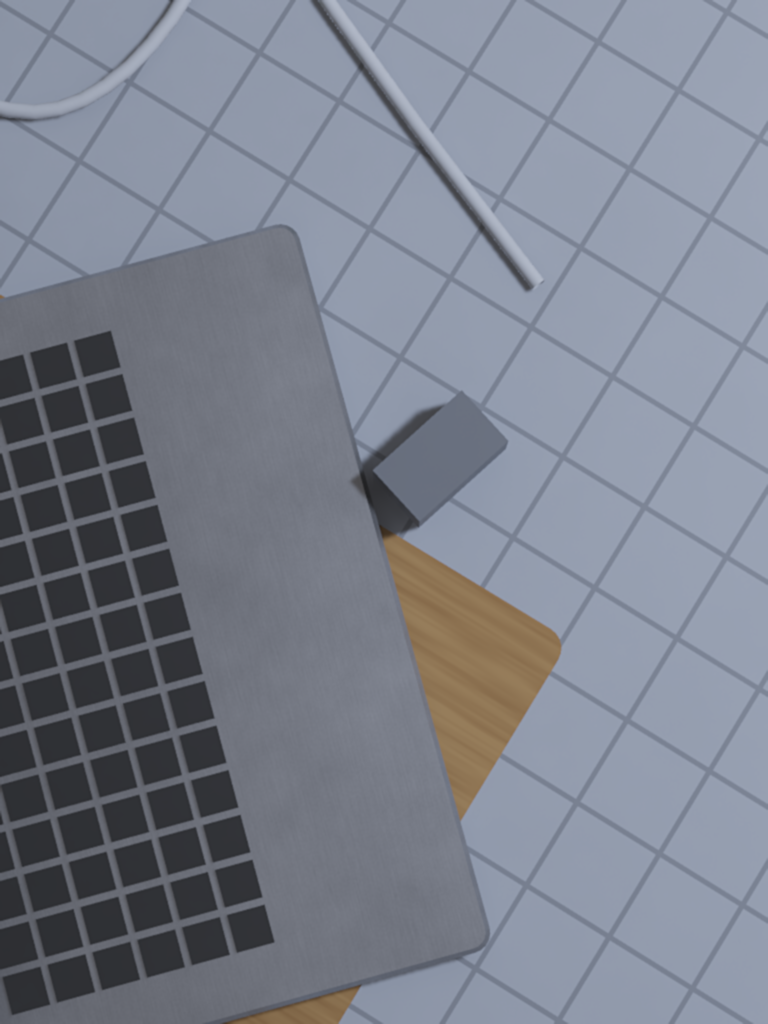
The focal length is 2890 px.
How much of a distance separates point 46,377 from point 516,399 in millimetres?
198

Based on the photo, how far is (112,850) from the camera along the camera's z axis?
3.895 ft

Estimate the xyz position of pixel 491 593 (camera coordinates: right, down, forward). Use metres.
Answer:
(0.045, 0.034, 1.211)

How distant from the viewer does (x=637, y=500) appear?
1.215m

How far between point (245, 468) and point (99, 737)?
0.127 m

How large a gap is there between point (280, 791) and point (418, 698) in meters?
0.069

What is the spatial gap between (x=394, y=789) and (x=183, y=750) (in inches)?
3.48

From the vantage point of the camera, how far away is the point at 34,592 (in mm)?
1198

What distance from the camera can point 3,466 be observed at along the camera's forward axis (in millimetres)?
1203

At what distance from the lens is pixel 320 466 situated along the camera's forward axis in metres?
1.204

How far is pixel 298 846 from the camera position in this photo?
118.7cm

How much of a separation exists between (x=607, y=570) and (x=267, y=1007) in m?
0.229

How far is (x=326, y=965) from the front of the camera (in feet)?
3.879

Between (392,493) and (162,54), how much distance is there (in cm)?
21.6

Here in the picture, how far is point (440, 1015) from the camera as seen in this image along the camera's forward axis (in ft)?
3.912

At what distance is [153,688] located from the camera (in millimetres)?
1194

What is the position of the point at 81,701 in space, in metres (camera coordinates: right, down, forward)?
(-0.125, 0.078, 1.193)

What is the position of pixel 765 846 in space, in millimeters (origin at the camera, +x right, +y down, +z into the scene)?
(158, 139, 1200)
